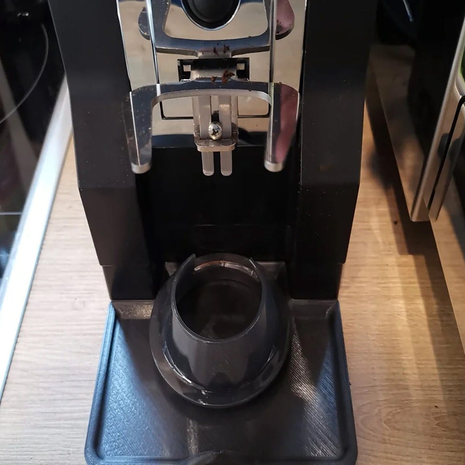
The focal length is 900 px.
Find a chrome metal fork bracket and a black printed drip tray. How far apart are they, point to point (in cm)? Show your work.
Chrome metal fork bracket: pixel (203, 118), depth ≈ 37.7 cm
Black printed drip tray: pixel (226, 433), depth ≈ 42.3 cm
Gap across the image ≈ 13.9 cm
Depth gap = 42.3 − 37.7 = 4.6 cm
Total distance = √(gap across the image² + depth gap²) = √(13.9² + 4.6²) = 14.6 cm
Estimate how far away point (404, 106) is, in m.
0.493
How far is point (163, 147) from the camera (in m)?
0.414
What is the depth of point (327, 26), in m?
0.361
